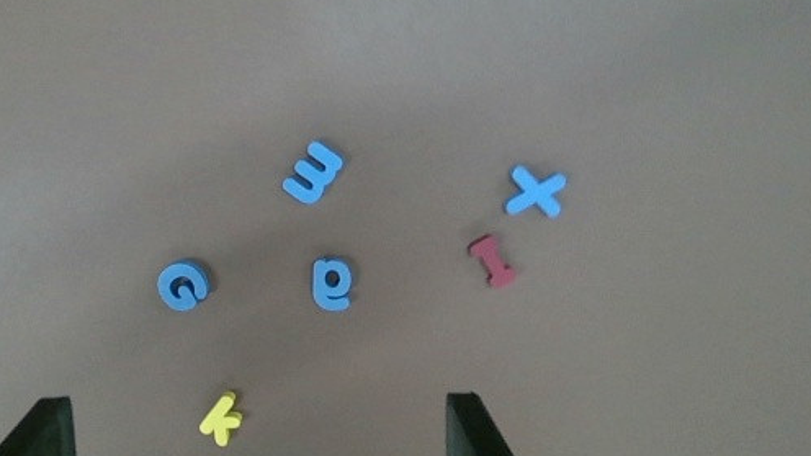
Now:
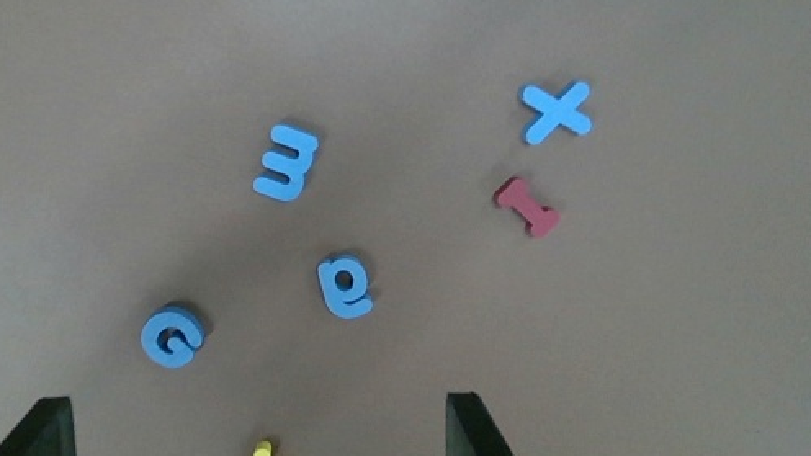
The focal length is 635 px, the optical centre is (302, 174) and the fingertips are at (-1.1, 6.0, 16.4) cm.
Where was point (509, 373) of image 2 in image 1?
[444, 388]
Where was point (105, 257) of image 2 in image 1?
[148, 207]
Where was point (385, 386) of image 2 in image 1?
[341, 373]
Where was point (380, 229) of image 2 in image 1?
[371, 246]
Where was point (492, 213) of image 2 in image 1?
[464, 258]
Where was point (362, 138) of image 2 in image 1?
[378, 170]
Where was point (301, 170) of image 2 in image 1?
[323, 182]
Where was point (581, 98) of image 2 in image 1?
[557, 188]
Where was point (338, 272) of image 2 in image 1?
[329, 271]
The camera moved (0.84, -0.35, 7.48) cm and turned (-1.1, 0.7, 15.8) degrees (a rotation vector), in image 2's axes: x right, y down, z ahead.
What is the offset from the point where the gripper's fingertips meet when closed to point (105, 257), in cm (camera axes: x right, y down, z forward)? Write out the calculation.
In image 1: (148, 207)
Lens distortion: small
Without the rotation = (148, 207) rotated by (1.1, -0.7, -15.8) degrees = (153, 237)
Disparity in x = 153 - 105 = 48 px
Pixels from centre = 153 - 302 = -149 px
Depth = (focal length * move right - pixels from centre * move ahead) / disparity = (635 * 0.84 - (-149) * 7.48) / 48 = (533.4 - (-1114.52)) / 48 = 1647.92 / 48 = 34.3 cm
Right of the camera = (x - centre x) * depth / focal length = (105 - 302) * 34.3 / 635 = -10.6 cm
Down from the camera = (y - centre y) * depth / focal length = (257 - 174) * 34.3 / 635 = 4.5 cm
Offset = (right, down, depth) - fingertips = (-10.6, 4.5, 34.3) - (-1.1, 6.0, 16.4) = (-9.5, -1.5, 17.9) cm
Between the fingers? no
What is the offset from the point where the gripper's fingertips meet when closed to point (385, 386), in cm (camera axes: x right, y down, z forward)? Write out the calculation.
In image 1: (341, 373)
Lens distortion: small
Without the rotation = (341, 373) rotated by (1.1, -0.7, -15.8) degrees = (384, 343)
Disparity in y = 343 - 386 = -43 px
Pixels from centre = 343 - 174 = 169 px
Depth = (focal length * move down - pixels from centre * move ahead) / disparity = (635 * (-0.35) - 169 * 7.48) / (-43) = (-222.25 - 1264.12) / (-43) = -1486.37 / (-43) = 34.6 cm
Right of the camera = (x - centre x) * depth / focal length = (385 - 302) * 34.6 / 635 = 4.5 cm
Down from the camera = (y - centre y) * depth / focal length = (386 - 174) * 34.6 / 635 = 11.6 cm
Offset = (right, down, depth) - fingertips = (4.5, 11.6, 34.6) - (-1.1, 6.0, 16.4) = (5.6, 5.6, 18.2) cm
Between the fingers? no
